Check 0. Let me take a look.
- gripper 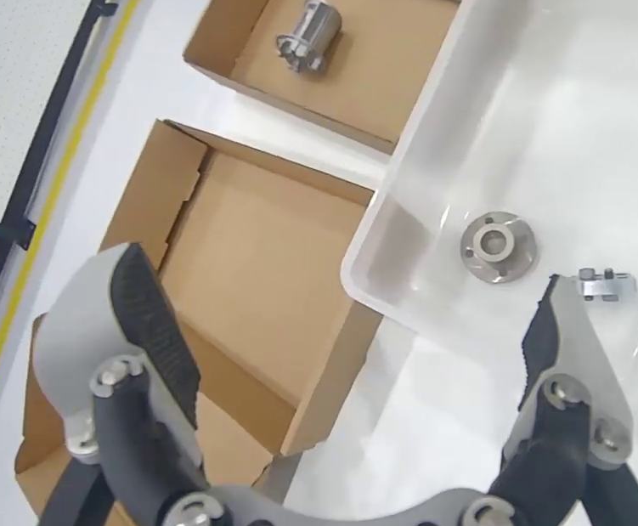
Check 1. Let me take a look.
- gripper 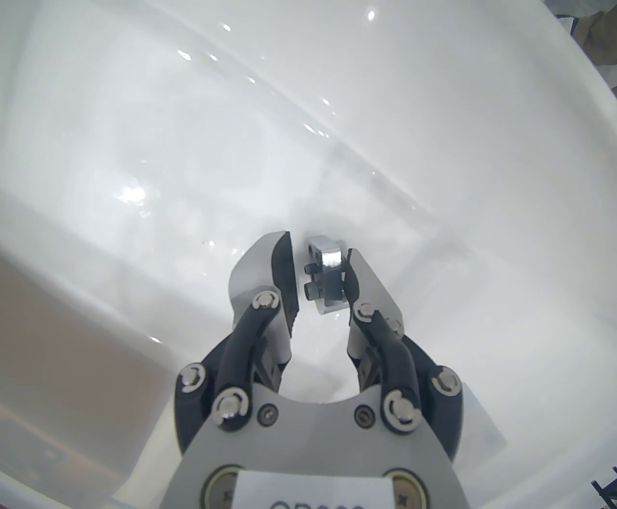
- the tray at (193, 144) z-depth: 112 mm
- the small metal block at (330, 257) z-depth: 114 mm
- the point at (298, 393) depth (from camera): 171 mm
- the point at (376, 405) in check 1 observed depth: 62 mm
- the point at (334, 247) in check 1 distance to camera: 115 mm
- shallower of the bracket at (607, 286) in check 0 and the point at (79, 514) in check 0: The point at (79, 514) in check 0
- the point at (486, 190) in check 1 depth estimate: 117 mm
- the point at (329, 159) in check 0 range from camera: 405 mm
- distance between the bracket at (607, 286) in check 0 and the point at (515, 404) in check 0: 101 mm
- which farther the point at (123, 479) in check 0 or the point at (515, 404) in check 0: The point at (515, 404) in check 0
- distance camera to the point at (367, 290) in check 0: 272 mm
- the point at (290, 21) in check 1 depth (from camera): 93 mm
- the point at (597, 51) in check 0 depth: 301 mm
